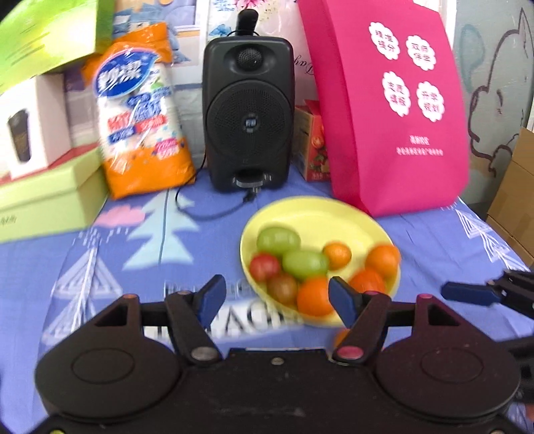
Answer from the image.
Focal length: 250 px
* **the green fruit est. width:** 1.8in
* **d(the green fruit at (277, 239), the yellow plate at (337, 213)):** 4.7in
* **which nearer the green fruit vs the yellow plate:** the green fruit
